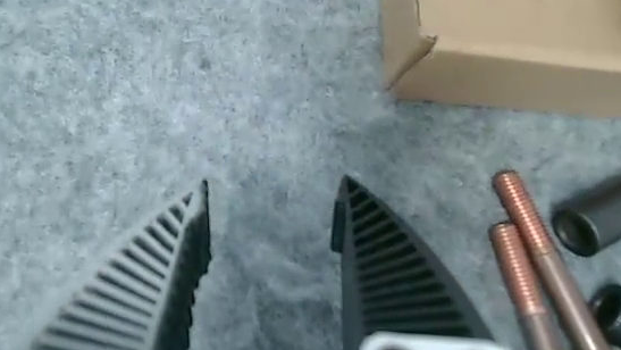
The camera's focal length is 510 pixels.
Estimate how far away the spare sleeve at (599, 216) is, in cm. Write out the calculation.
Real size ≈ 2.1 cm
Endpoints: (587, 190), (612, 243)
Apparent size = √((612 - 587)² + (243 - 190)²) = 59 px
Distance from the camera = focal length × real size / apparent size = 510 × 2.1 / 59 = 18.2 cm
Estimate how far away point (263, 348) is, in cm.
15.3
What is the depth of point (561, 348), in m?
0.16
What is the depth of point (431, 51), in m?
0.15
